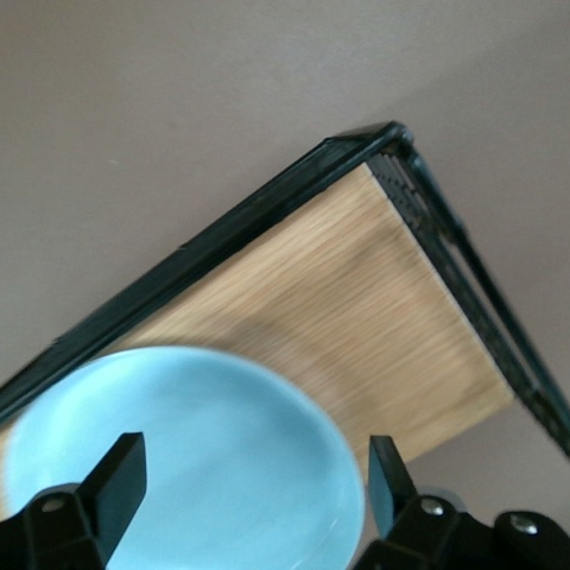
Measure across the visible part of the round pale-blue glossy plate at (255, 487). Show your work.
Physical size ≈ 17.7 cm
Edges: (5, 458), (353, 458)
Size in the image = 353 - 5 = 348 px
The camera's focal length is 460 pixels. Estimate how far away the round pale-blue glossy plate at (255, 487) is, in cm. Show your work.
Distance from the camera = focal length · physical size / size in the image = 460 · 17.7 / 348 = 23.4 cm
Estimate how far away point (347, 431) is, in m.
0.24
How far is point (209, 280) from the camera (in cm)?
21.2
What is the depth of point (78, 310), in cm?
39.5
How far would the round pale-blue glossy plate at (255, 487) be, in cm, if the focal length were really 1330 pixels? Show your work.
Distance from the camera = focal length · physical size / size in the image = 1330 · 17.7 / 348 = 67.6 cm
